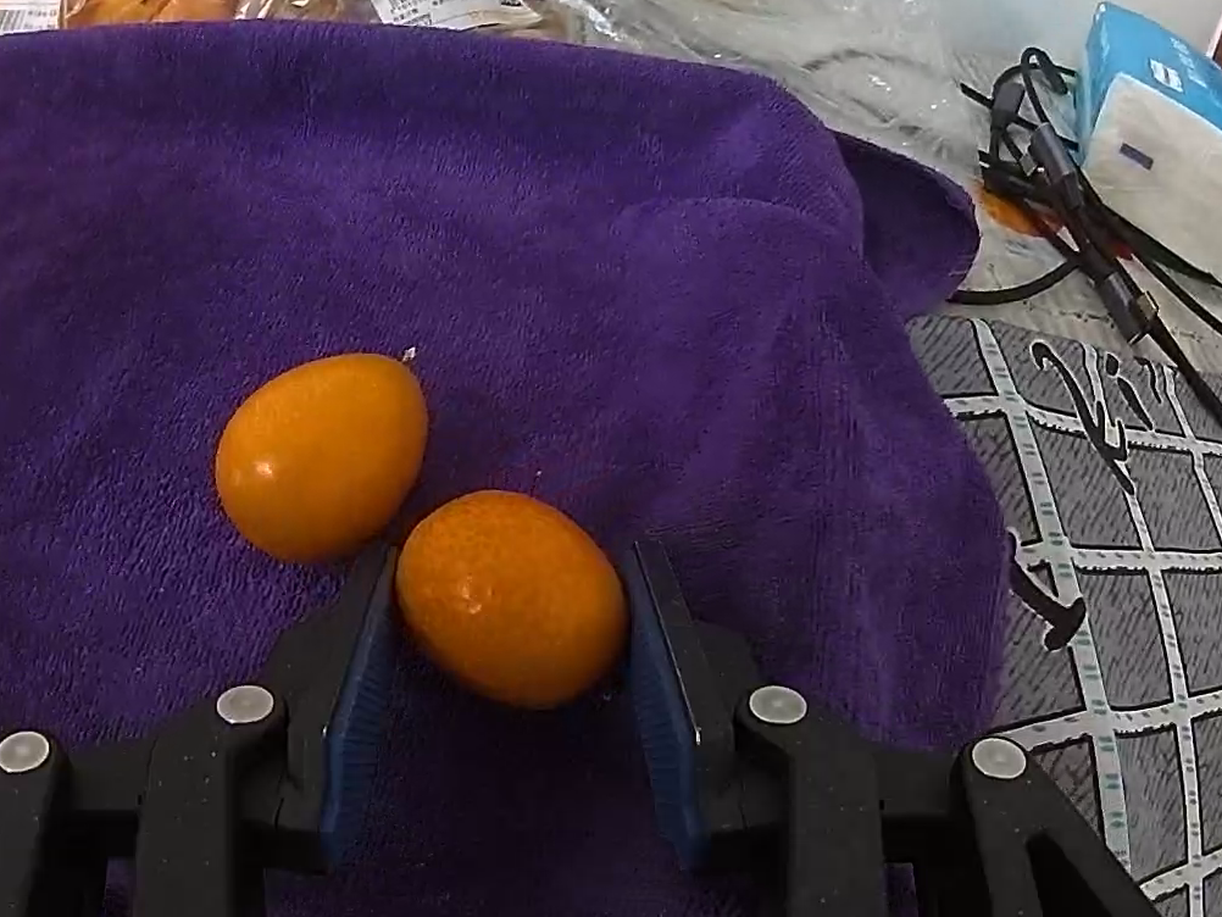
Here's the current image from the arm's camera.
How broad is the kumquat? (Unit: millimeters) Roughly is fine.
Looks like 35 millimetres.
